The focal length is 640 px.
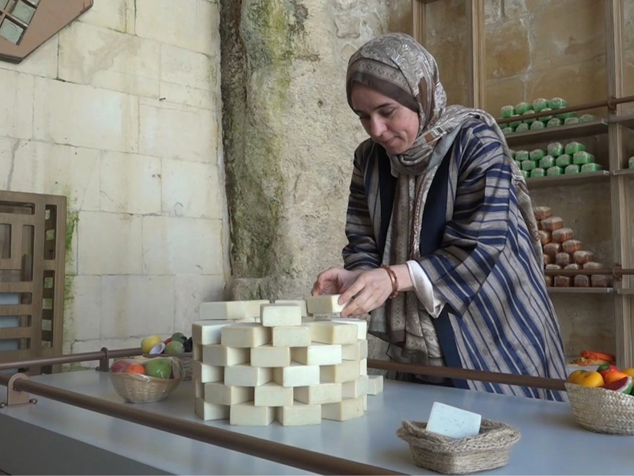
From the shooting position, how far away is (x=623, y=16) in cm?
372

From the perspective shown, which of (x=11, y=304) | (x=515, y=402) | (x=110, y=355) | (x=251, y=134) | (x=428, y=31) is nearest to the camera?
(x=515, y=402)

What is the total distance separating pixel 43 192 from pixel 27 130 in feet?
0.91

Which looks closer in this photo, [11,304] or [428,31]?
[11,304]

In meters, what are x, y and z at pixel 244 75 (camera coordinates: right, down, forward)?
(-0.40, -0.89, 3.50)

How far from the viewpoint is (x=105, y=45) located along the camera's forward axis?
10.2 ft

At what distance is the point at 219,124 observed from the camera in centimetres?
361

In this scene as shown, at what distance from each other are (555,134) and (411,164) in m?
2.61

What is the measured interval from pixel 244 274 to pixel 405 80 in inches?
84.0

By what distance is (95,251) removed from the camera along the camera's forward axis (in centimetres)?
304

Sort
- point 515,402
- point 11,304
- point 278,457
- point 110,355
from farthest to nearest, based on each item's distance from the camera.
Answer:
point 11,304, point 110,355, point 515,402, point 278,457

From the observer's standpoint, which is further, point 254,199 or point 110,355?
point 254,199

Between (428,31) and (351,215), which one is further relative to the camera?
(428,31)

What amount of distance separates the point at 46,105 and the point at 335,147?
151 centimetres

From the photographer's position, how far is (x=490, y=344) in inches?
61.8

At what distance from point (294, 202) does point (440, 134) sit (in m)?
1.87

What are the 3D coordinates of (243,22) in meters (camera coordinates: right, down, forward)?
(-0.40, -1.16, 3.45)

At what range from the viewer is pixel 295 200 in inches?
135

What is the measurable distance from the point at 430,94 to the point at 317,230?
1.89m

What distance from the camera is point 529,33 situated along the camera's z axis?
13.7ft

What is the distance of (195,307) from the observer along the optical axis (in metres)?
3.43

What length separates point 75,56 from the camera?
3.02 metres

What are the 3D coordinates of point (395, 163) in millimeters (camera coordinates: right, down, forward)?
(209, -199, 1697)
